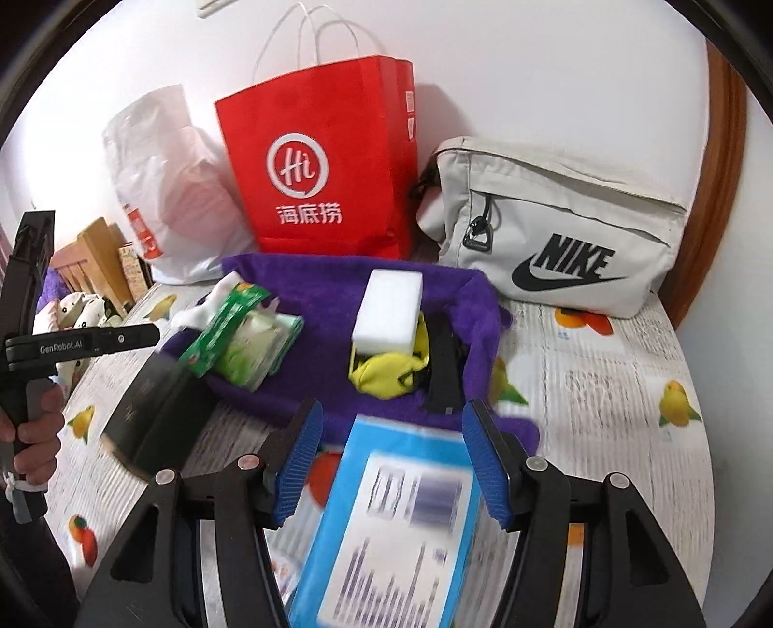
| breadth of the white sponge (millimetres) | 51 |
| Euclidean distance the white Nike bag at (556, 227) to the white sponge at (387, 315) (millimetres) | 198 |
